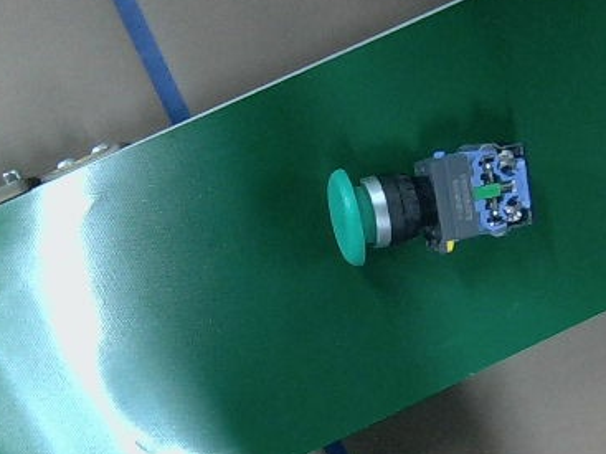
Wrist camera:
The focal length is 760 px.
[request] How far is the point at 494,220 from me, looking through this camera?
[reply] Around 28.4 cm.
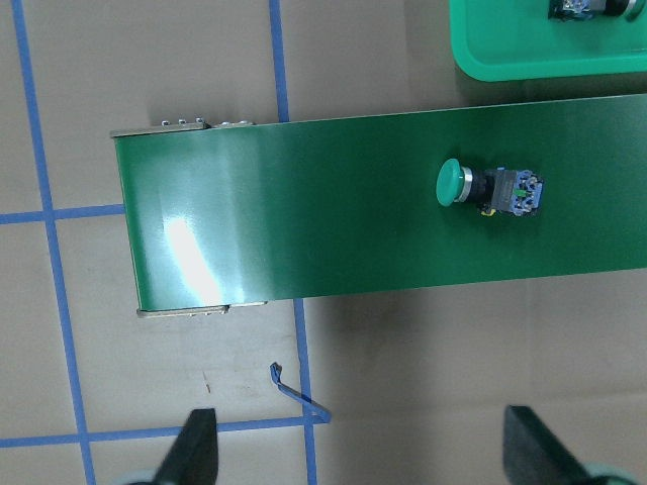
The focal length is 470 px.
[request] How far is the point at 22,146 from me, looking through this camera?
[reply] Around 45.5 cm.
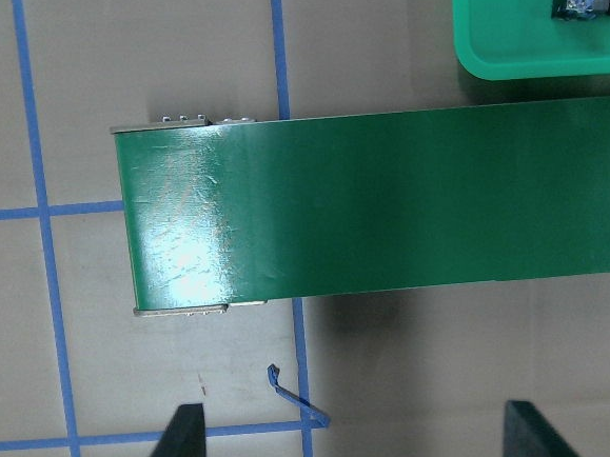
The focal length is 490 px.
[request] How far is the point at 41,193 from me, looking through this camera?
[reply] Around 48.1 cm.
